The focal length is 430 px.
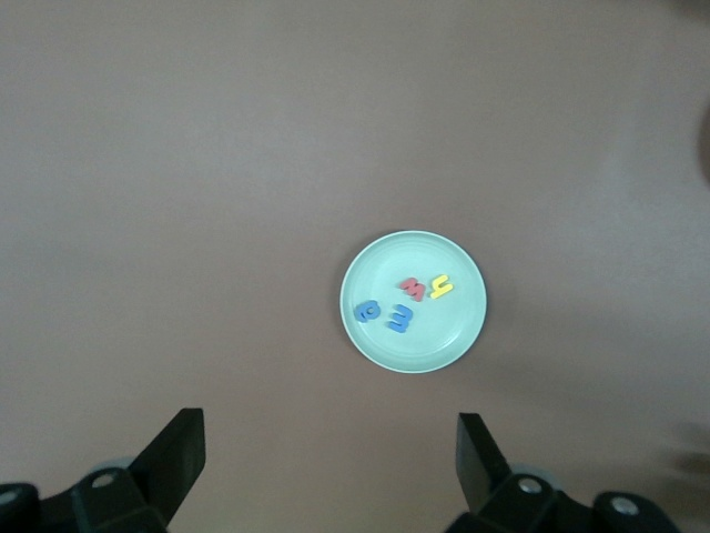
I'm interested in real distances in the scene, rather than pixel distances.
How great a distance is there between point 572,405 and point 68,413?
77.8cm

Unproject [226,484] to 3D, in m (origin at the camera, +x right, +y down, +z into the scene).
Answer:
(-0.208, 0.337, 0.675)

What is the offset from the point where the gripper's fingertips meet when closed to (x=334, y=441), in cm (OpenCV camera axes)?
(-2.6, 19.6, 48.8)

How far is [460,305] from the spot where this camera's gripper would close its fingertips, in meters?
0.465

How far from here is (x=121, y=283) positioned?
651 millimetres

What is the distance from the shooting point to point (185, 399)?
2.179ft

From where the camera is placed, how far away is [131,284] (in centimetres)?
65.0

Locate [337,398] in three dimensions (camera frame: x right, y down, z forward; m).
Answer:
(-0.031, 0.190, 0.644)

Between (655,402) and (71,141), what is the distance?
0.929m

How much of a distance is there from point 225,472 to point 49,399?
12.09 inches

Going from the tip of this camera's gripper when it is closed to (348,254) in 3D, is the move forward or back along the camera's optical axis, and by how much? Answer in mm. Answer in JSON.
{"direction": "forward", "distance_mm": 454}

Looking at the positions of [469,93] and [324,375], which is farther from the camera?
[324,375]

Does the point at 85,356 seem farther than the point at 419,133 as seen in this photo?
Yes

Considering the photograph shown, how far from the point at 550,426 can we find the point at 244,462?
0.466 metres

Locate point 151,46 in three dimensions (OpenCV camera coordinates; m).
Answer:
(-0.295, -0.320, 0.607)

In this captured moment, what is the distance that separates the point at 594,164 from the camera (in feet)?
1.895

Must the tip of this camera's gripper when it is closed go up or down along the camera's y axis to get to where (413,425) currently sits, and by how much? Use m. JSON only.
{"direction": "down", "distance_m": 0.168}

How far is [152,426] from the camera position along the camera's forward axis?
674 mm

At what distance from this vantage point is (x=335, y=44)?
1.927 ft

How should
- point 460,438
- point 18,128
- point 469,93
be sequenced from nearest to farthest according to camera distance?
point 460,438
point 469,93
point 18,128

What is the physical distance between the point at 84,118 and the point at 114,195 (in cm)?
12.0

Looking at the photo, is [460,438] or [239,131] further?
[239,131]

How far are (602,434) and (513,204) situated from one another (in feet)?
1.175

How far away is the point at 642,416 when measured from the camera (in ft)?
2.003

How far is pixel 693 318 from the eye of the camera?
58.9 centimetres

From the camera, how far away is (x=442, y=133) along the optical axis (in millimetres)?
589

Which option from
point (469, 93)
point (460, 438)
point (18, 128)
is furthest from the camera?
point (18, 128)
